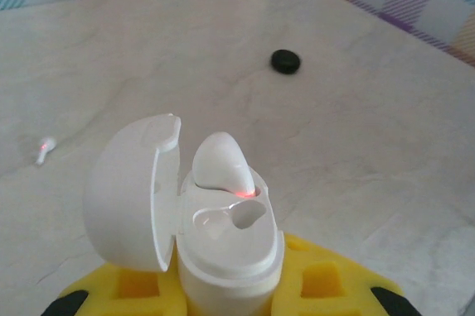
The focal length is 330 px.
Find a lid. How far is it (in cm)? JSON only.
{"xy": [131, 194], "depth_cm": 5.7}
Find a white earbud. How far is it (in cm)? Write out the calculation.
Location: (48, 143)
Edge pixels: (37, 158), (52, 138)
Size in the image = √((52 - 37)² + (158 - 138)²) = 25 px
True size ≈ 2.5 cm
Depth = focal length · true size / size in the image = 330 · 2.5 / 25 = 33.0 cm
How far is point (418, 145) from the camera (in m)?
0.436
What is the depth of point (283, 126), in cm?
42.5
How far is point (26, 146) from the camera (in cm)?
34.7
